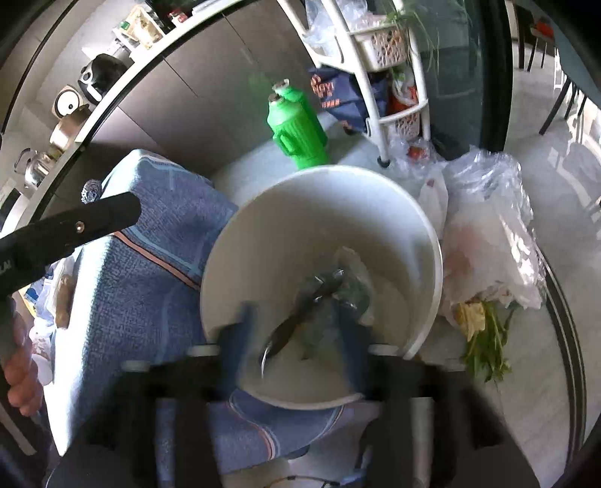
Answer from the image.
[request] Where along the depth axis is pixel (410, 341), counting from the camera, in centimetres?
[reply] 11.8 cm
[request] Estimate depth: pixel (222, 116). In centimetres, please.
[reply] 90.6 cm
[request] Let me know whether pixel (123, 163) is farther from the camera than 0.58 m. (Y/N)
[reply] N
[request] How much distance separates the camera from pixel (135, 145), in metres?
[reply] 0.857 m
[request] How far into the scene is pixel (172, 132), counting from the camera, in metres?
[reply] 0.884 m
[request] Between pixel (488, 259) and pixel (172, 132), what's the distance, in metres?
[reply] 1.254 m
